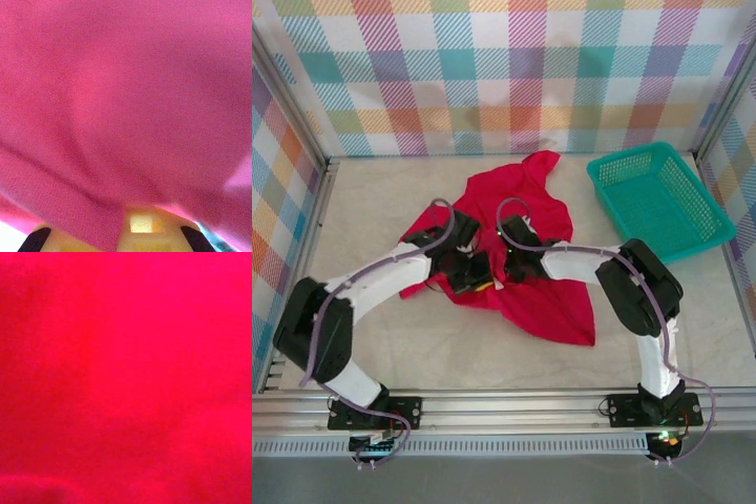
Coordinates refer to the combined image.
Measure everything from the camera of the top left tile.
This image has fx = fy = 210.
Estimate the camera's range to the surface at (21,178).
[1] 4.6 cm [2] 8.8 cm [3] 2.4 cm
2
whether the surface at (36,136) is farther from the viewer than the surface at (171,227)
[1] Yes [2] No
1
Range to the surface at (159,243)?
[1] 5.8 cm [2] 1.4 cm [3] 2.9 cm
1
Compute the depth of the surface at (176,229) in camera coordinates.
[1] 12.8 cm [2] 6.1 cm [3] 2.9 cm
2
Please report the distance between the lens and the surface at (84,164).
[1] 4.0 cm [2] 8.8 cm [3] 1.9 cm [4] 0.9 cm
2
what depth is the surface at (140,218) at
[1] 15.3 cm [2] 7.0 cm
2
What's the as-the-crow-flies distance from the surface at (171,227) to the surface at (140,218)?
1.2 cm
